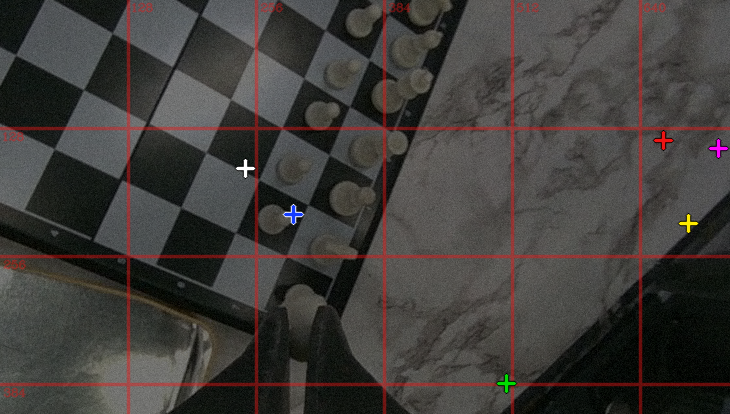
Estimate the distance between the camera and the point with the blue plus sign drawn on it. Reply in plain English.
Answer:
Looks like 31.5 cm.
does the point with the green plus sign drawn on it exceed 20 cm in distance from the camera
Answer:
yes
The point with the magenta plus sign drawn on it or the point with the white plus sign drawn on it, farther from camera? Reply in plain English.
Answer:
It would be the point with the magenta plus sign drawn on it.
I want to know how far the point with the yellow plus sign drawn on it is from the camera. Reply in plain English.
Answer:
It's 50.6 cm away.
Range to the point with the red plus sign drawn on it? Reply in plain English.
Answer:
Estimated at 49.3 cm.
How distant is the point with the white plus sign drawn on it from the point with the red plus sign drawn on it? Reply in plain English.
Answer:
Estimated: 36.9 cm.
